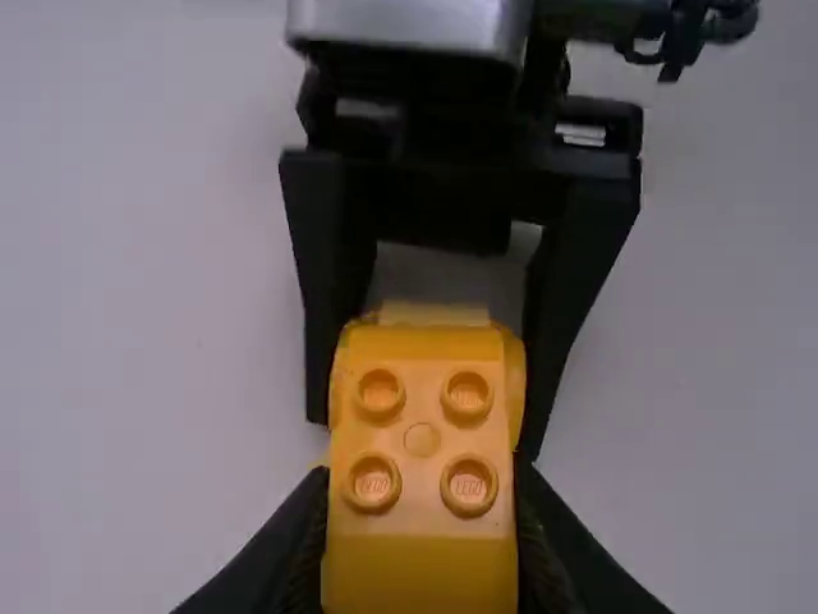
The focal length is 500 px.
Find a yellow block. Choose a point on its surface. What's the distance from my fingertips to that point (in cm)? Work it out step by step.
Where the fingertips would meet: at (422, 493), depth: about 9.5 cm
Yellow block: at (427, 389), depth: about 9.3 cm
Ahead = object depth - fingertip depth = 9.3 - 9.5 = -0.2 cm
Right of the fingertips: about 0.1 cm
Down from the fingertips: about -2.0 cm
Total distance = sqrt(ahead^2 + right^2 + down^2) = sqrt((-0.2)^2 + 0.1^2 + (-2.0)^2) = 2.0 cm
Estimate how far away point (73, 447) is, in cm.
16.5
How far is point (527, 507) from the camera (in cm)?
7.5
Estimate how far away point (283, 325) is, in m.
0.195
